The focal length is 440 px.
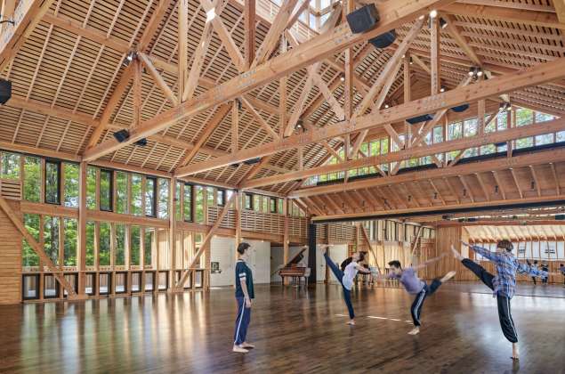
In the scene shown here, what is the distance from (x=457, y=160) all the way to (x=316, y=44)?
11219 mm

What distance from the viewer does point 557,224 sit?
26000 mm

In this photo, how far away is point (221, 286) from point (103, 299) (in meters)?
7.52

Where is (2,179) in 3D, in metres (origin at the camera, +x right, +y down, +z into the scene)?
(-8.20, -0.22, 12.92)

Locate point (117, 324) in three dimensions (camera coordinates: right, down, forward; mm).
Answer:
(-3191, 2665, 8562)

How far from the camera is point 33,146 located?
44.9 feet

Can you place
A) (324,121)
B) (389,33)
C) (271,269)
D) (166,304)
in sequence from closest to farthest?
(389,33), (166,304), (324,121), (271,269)

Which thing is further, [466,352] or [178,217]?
[178,217]

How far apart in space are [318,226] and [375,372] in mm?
18440

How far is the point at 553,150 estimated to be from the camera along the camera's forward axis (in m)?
13.5

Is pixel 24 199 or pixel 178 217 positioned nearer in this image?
pixel 24 199

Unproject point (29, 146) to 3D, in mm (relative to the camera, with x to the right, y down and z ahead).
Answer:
(-7789, -1248, 13617)

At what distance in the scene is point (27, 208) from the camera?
13.4 meters

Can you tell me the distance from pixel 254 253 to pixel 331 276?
5511 millimetres

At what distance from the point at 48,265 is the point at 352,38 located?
1167cm

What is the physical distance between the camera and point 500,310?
588cm

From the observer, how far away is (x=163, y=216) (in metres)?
17.3

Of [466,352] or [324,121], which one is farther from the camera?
[324,121]

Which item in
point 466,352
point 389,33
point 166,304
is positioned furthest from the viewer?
point 166,304

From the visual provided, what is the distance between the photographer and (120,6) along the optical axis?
11.3m

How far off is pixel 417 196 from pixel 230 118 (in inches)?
338

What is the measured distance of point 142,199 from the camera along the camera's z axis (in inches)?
659

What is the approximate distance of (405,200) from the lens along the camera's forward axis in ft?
63.3
